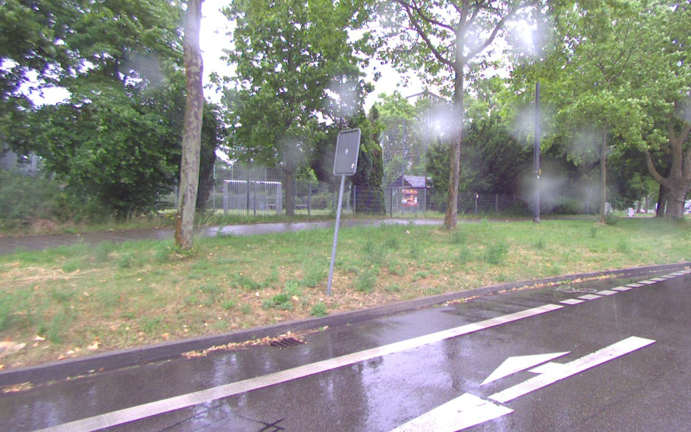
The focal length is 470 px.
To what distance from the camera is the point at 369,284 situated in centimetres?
768

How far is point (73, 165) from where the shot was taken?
1414 cm

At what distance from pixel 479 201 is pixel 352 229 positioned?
56.8ft

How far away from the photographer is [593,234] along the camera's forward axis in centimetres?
1674

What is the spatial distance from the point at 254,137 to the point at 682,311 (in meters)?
25.8

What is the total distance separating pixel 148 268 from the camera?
7.48 meters

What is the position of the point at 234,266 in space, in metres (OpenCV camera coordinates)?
(-1.70, 0.76, 7.39)

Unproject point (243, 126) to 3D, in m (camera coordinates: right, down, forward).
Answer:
(-4.15, -3.58, 19.57)

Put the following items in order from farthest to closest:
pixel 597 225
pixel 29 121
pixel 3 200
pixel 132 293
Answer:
pixel 597 225 > pixel 29 121 > pixel 3 200 > pixel 132 293

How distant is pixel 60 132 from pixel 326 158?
9.73 meters

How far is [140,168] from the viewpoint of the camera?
1457 centimetres

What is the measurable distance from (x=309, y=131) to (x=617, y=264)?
1097 centimetres

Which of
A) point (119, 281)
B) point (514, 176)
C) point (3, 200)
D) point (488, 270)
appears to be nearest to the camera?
point (119, 281)

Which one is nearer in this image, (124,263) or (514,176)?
(124,263)

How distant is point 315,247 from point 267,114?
29.4 ft

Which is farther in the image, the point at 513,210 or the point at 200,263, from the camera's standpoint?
the point at 513,210

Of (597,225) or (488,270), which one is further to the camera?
(597,225)

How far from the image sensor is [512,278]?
922 centimetres

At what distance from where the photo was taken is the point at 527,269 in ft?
32.2

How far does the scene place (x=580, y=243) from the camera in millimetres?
14339

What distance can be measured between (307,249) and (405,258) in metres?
2.07

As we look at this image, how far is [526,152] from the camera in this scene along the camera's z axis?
31.8m

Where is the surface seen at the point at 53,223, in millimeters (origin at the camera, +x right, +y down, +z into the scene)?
(-7843, 195, 13235)
